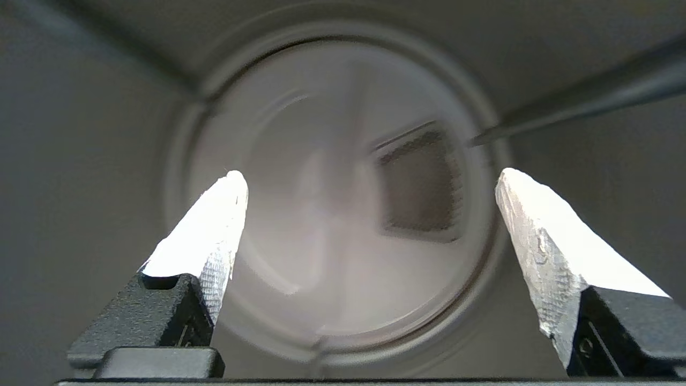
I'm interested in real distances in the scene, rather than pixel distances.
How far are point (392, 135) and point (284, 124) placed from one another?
209 millimetres

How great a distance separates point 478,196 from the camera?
640mm

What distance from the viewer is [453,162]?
651 mm

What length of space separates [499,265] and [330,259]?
1.037 ft

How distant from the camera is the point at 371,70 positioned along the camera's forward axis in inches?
25.28

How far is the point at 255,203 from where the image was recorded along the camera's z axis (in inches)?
27.47

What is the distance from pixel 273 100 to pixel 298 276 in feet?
1.145

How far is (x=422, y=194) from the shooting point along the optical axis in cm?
67.9

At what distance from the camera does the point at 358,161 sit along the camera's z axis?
0.684 m

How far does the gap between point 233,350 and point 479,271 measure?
478mm

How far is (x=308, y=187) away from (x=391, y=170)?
0.166m

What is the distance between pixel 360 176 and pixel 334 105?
14.4 centimetres

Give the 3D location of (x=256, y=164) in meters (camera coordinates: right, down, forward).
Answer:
(-0.175, -0.058, 0.696)

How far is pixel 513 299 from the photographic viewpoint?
614 millimetres

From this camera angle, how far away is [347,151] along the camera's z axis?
68.3cm

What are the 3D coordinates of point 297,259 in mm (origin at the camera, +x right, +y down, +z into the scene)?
(-94, 133, 703)

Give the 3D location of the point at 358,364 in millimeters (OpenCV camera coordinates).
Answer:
(26, 321, 656)

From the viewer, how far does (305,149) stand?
2.264ft
